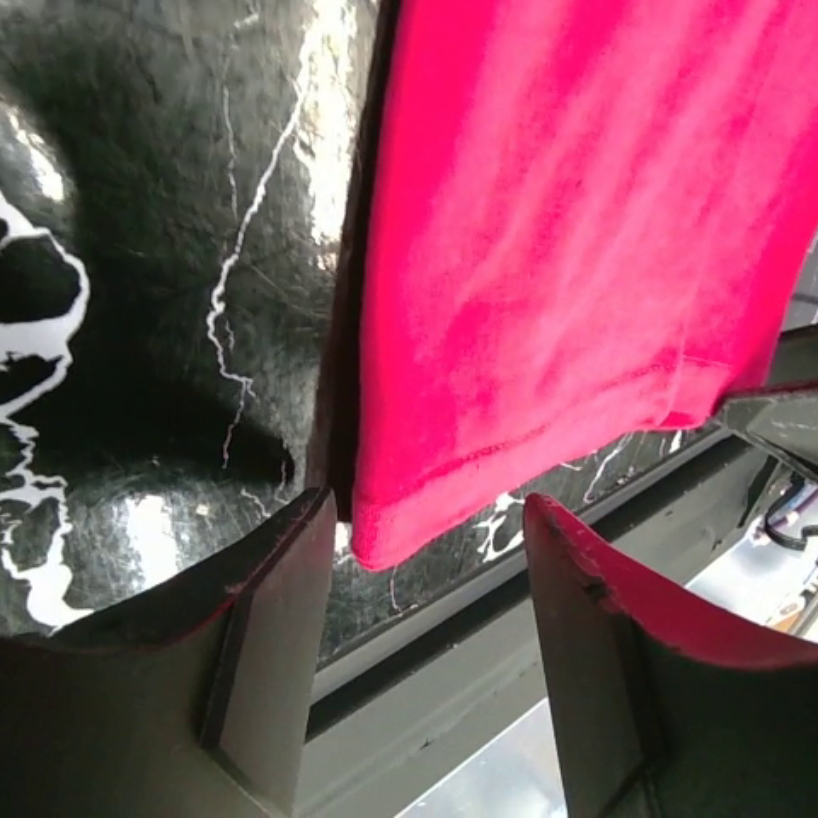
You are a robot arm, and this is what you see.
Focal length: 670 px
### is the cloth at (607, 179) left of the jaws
No.

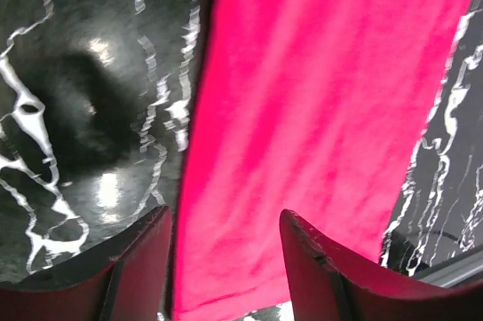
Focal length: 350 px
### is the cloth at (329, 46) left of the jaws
No.

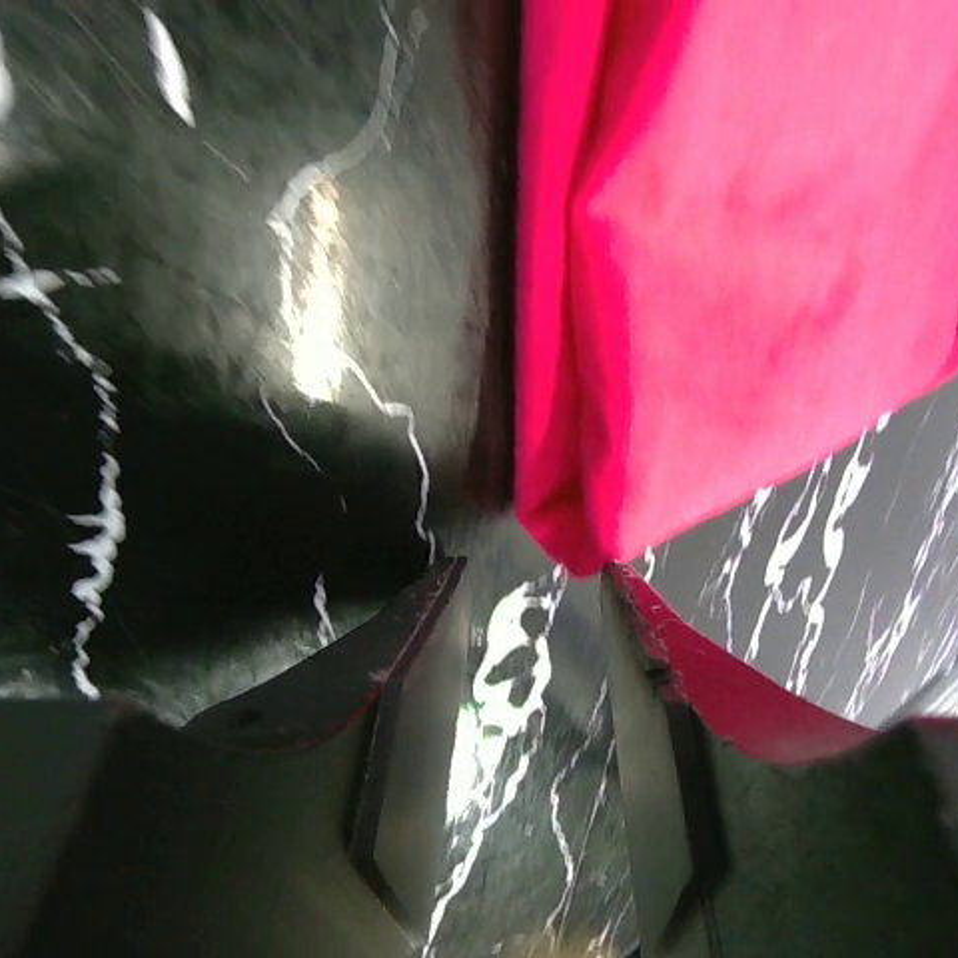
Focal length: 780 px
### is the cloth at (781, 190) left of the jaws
No.

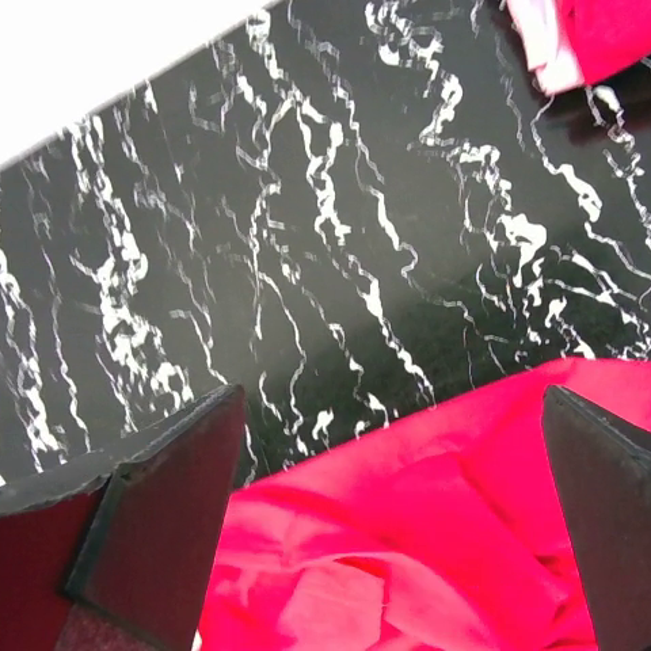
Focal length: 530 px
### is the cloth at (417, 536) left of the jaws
No.

